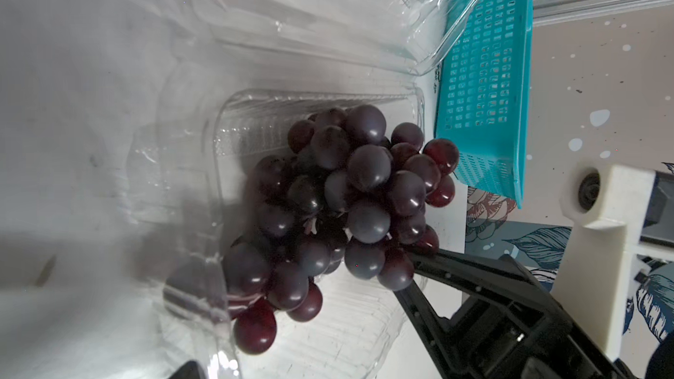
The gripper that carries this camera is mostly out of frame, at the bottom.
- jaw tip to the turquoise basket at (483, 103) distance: 37 cm.
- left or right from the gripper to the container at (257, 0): Left.
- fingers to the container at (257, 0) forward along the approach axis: 12 cm.
